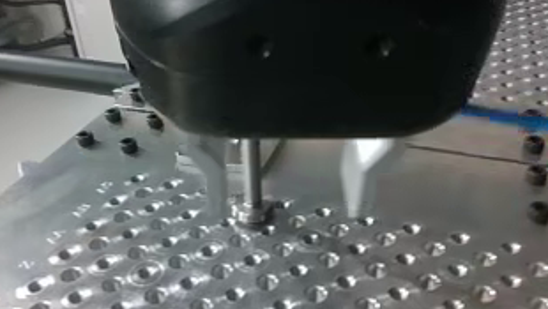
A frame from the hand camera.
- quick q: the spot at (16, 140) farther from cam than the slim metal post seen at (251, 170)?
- yes
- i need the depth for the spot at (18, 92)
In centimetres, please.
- The spot at (18, 92) sits about 198.1 centimetres away.
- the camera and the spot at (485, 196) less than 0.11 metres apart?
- no
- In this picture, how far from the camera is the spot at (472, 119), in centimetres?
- 32.2 centimetres, roughly.
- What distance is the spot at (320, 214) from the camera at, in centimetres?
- It's about 25.5 centimetres away.
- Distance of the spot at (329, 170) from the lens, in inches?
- Looks like 11.1 inches.
